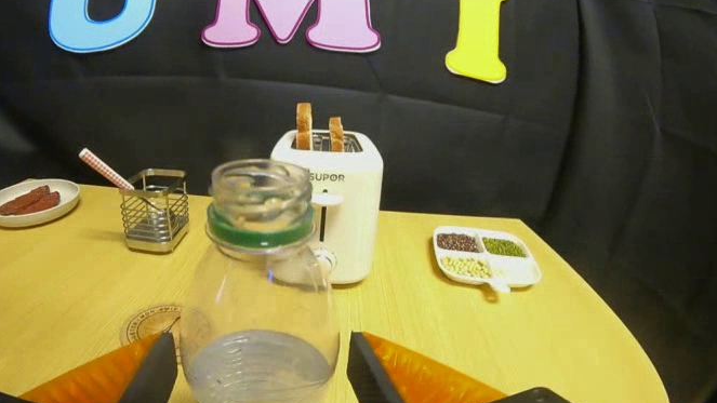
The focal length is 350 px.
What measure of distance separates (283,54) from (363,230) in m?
0.441

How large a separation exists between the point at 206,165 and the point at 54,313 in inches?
18.91

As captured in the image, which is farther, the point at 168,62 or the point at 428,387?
the point at 168,62

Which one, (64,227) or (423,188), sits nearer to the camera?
(64,227)

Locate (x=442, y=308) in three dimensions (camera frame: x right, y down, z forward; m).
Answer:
(0.103, 0.138, 0.386)

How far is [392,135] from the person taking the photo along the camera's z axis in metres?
0.706

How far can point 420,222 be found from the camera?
631 mm

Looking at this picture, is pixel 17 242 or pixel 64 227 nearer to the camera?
pixel 17 242

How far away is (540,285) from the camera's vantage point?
447mm

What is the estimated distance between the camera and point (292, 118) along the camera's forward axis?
654 millimetres

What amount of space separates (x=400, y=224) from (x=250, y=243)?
527 millimetres

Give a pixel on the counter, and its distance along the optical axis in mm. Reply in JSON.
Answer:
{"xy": [541, 347], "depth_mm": 321}

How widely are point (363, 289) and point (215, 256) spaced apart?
32.2cm

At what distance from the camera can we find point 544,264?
510 mm

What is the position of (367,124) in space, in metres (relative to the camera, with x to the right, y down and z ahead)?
(0.021, -0.172, 0.686)

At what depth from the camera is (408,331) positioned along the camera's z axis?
0.342 m

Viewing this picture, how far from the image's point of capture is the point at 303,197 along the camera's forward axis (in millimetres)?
108

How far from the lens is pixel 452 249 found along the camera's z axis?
50.6 centimetres
